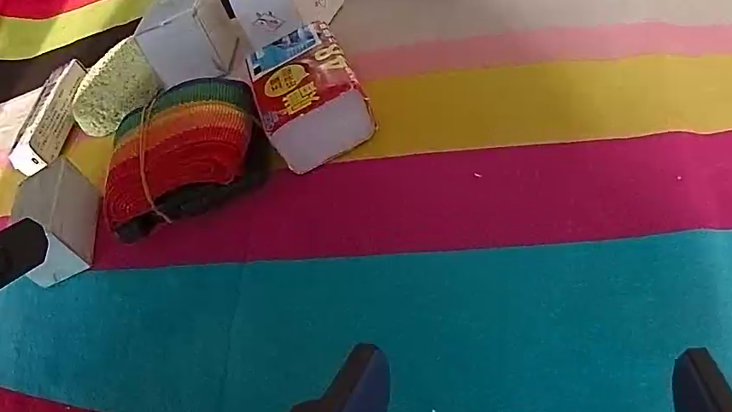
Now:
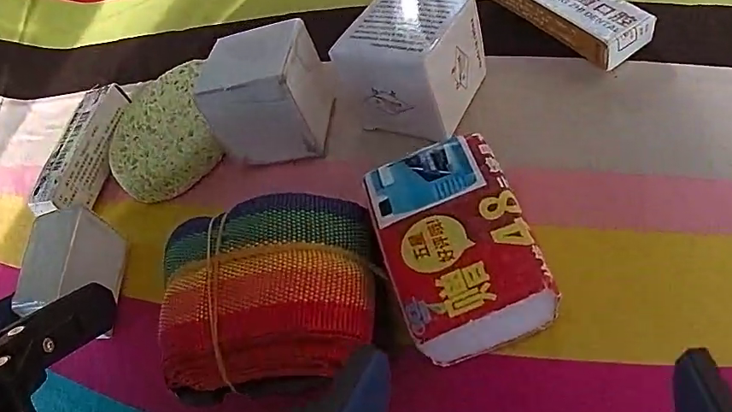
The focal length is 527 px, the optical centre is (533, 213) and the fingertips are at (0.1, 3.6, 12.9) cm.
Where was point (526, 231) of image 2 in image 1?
[343, 62]
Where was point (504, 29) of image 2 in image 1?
out of view
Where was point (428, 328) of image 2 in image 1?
[276, 123]
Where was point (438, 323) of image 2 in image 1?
[282, 119]
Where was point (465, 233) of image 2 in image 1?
[304, 70]
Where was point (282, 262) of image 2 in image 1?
[188, 113]
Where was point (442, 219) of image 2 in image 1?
[291, 66]
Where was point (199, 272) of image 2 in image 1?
[133, 136]
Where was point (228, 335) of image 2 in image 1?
[151, 168]
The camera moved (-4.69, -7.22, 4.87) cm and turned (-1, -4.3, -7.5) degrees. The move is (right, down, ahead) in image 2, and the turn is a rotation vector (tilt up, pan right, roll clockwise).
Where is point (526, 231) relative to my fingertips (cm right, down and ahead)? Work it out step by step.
Same point in image 1: (343, 62)
Lens distortion: too large to triangulate
Depth by eye ≈ 13.6 cm
Right of the camera = (x - centre x) × depth / focal length = (526 - 533) × 13.6 / 527 = -0.2 cm
Down from the camera = (y - centre y) × depth / focal length = (231 - 213) × 13.6 / 527 = 0.5 cm
From the fingertips = (right, down, depth) - fingertips = (-0.2, 0.5, 13.6) - (0.1, 3.6, 12.9) = (-0.3, -3.1, 0.7) cm
Between the fingers? no
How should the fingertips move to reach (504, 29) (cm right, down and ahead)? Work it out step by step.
Same point in image 1: out of view, so can't triangulate
Depth by eye ≈ 22.7 cm
Right of the camera ≈ -1.3 cm
Down from the camera ≈ -8.3 cm
From the fingertips = (right, down, depth) - fingertips = (-1.3, -8.3, 22.7) - (0.1, 3.6, 12.9) = (-1.4, -11.9, 9.8) cm
Between the fingers? no
